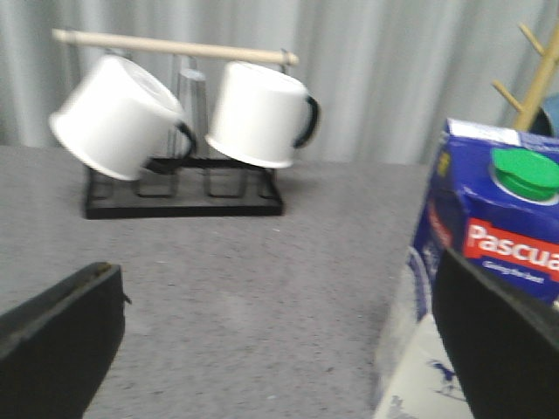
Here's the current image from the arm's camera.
Query: Forward distance along the gripper's pointing direction, fingertips to the cup located at [266, 113]? Answer in mm.
Result: 331
Query: Forward distance along the gripper's pointing direction, fingertips to the green cap? Answer in mm.
Result: 112
Query: Need the left-right offset of the green cap wrt the fingertips. Answer in mm.
Result: right: 127
Query: side-to-side offset of the cup located at [266, 113] from fingertips
Answer in mm.
Result: left: 8
